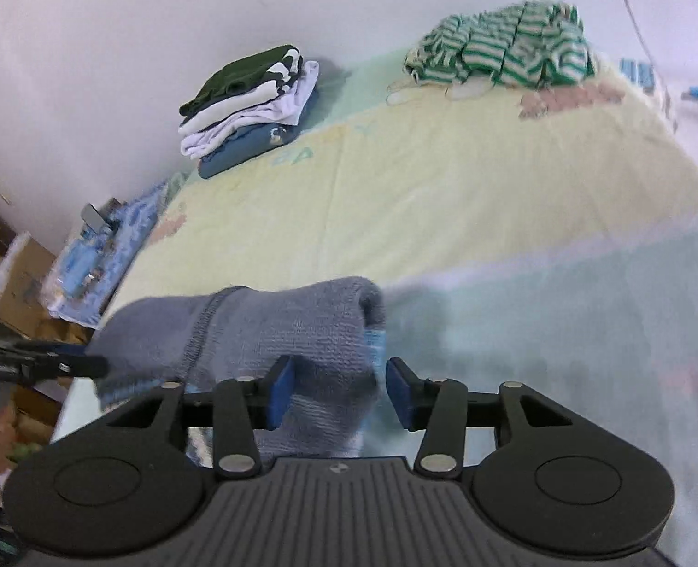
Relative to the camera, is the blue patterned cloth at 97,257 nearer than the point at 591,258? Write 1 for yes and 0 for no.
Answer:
0
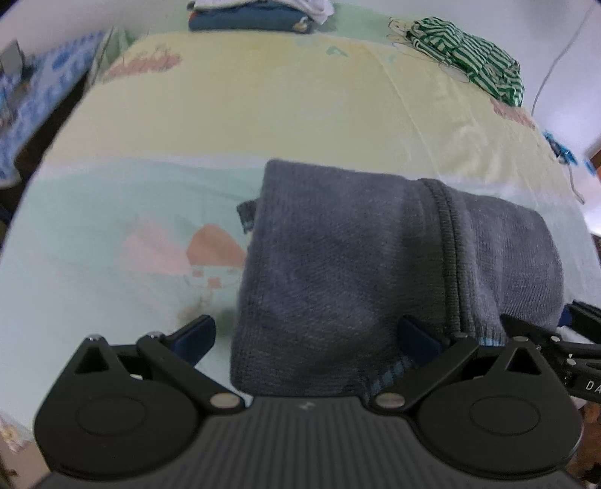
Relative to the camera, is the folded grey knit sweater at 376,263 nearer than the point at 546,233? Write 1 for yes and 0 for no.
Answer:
1
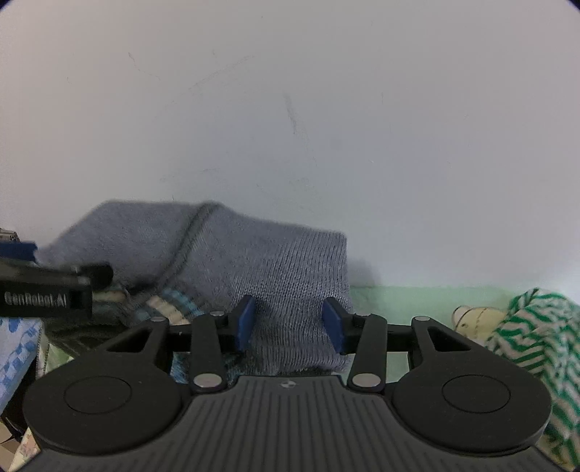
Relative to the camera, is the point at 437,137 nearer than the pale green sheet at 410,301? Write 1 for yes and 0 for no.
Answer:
1
